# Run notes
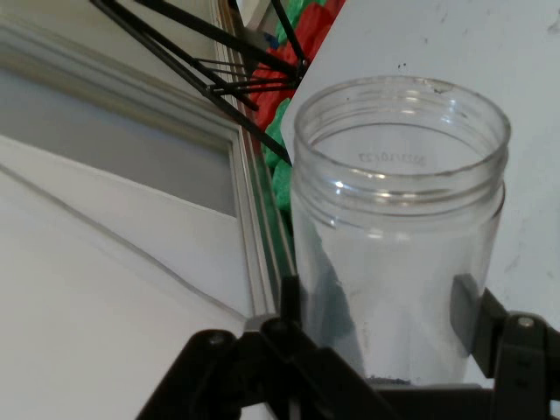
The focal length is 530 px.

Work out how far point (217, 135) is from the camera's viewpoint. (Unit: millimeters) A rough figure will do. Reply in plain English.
Point (217, 135) sits about 1138 mm away.
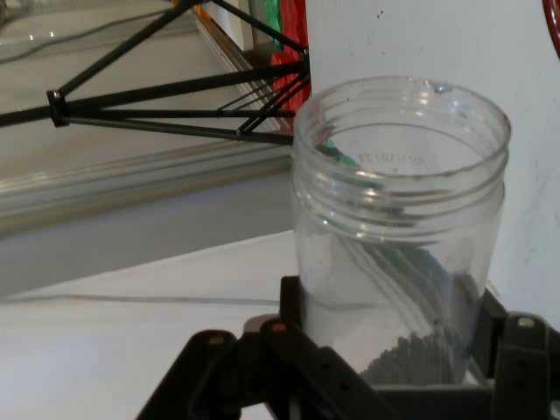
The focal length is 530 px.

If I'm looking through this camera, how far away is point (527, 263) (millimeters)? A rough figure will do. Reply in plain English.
386 mm or so.
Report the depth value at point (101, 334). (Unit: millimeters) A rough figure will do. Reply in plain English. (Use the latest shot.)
About 772 mm.
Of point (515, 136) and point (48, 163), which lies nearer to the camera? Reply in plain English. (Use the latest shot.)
Going with point (515, 136).
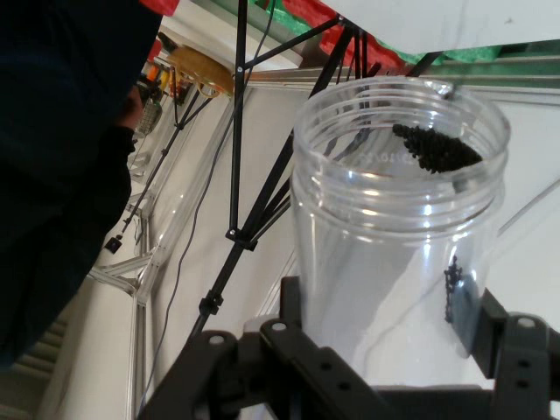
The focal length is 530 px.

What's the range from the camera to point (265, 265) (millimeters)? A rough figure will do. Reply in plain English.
The depth is 1543 mm.
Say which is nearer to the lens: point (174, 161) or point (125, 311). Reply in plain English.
That would be point (125, 311).
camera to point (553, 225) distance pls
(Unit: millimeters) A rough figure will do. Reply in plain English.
Estimated at 699 mm.
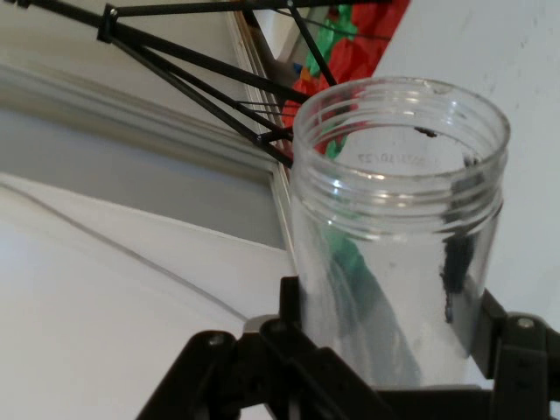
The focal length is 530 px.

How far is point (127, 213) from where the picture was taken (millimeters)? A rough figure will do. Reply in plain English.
894 mm or so.
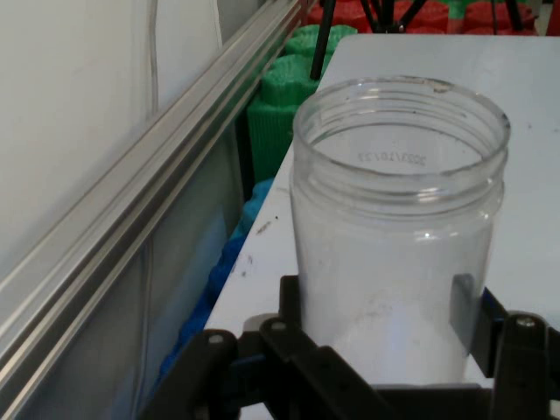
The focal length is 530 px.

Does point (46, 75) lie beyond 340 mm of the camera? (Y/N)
Y
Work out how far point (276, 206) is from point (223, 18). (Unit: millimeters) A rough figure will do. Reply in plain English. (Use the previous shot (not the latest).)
It comes to 1563 mm.
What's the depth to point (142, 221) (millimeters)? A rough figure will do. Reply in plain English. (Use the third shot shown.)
4036 mm, roughly.
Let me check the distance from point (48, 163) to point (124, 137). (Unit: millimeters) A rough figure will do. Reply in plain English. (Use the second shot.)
~203 mm
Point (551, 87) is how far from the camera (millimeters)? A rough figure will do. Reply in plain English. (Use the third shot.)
Looks like 689 mm.
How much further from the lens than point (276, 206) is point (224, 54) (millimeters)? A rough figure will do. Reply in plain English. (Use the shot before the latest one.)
That's about 856 mm.
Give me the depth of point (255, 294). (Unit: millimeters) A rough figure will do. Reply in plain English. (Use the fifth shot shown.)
I'd estimate 364 mm.
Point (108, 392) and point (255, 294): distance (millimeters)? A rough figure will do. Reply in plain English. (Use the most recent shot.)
I'd say 347 mm.
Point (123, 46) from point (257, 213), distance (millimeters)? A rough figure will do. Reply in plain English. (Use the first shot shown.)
The distance is about 754 mm.
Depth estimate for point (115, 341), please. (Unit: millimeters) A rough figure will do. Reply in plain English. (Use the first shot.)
I'd estimate 616 mm.
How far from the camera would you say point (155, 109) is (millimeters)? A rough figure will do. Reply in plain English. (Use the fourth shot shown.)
About 1106 mm from the camera.
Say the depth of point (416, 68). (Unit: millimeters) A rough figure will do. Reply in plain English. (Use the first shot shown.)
The camera is 524 mm from point (416, 68).
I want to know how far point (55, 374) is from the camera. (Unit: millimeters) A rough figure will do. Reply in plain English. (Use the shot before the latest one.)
Somewhere near 611 mm.
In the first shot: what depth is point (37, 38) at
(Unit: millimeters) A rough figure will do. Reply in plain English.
The camera is 987 mm from point (37, 38).
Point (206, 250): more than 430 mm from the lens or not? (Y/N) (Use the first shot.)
Y
